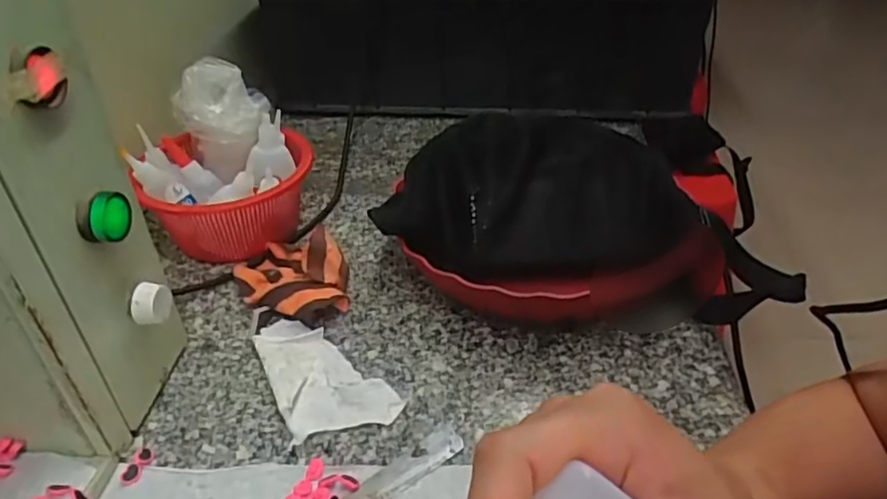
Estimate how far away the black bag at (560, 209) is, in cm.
49.5
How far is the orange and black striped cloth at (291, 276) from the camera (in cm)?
50.5
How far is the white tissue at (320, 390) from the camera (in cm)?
44.1
